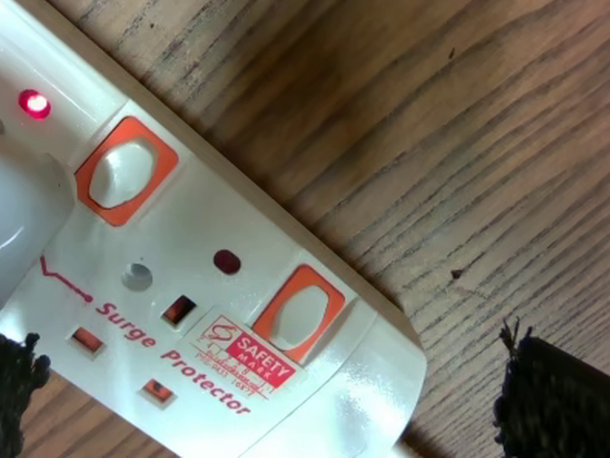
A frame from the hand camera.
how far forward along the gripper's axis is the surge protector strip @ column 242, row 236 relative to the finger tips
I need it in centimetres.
Still 3.0cm.
